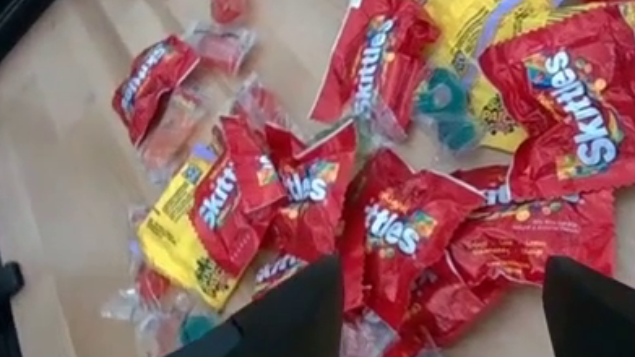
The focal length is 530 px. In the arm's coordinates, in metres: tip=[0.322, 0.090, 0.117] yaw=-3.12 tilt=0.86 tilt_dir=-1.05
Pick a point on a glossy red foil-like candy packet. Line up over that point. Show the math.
Glossy red foil-like candy packet: pixel (388, 30)
Spot straight below the gripper: (576, 325)
Gap right in the image ≈ -0.080 m
Gap up in the image ≈ 0.162 m
Image right, in the arm's axes = (cos(yaw), sin(yaw)) = (cos(-3.12), sin(-3.12)) = (-1.000, -0.022)
Image up, in the arm's axes = (-sin(yaw), cos(yaw)) = (0.022, -1.000)
Move = gap right * image right + gap up * image up = -0.080 * (-1.000, -0.022) + 0.162 * (0.022, -1.000) = (0.084, -0.160) m
Goal = tip + move = (0.322, 0.090) + (0.084, -0.160) = (0.406, -0.070) m
Distance to move = sqrt(0.084^2 + (-0.160)^2) = 0.181 m
Lined up to begin with (within 0.02 m)? 0.181 >= 0.02, so no
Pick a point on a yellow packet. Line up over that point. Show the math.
Yellow packet: pixel (169, 240)
Spot straight below the gripper: (576, 325)
Gap right in the image ≈ -0.219 m
Gap up in the image ≈ 0.056 m
Image right, in the arm's axes = (cos(yaw), sin(yaw)) = (cos(-3.12), sin(-3.12)) = (-1.000, -0.022)
Image up, in the arm's axes = (-sin(yaw), cos(yaw)) = (0.022, -1.000)
Move = gap right * image right + gap up * image up = -0.219 * (-1.000, -0.022) + 0.056 * (0.022, -1.000) = (0.220, -0.051) m
Goal = tip + move = (0.322, 0.090) + (0.220, -0.051) = (0.542, 0.039) m
Distance to move = sqrt(0.220^2 + (-0.051)^2) = 0.226 m
Lined up to begin with (within 0.02 m)? 0.226 >= 0.02, so no
